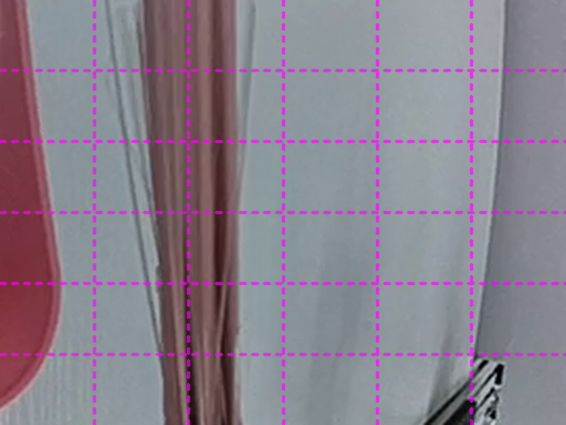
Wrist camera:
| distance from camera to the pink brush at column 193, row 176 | 80 mm |
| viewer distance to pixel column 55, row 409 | 261 mm |
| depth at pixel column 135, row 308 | 295 mm |
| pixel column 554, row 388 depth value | 871 mm |
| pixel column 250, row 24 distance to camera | 347 mm |
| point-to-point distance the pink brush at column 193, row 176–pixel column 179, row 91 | 10 mm |
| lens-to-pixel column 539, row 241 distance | 866 mm |
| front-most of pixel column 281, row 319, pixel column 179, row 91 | pixel column 179, row 91 |
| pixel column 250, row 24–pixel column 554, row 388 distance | 719 mm |
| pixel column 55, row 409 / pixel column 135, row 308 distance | 56 mm |
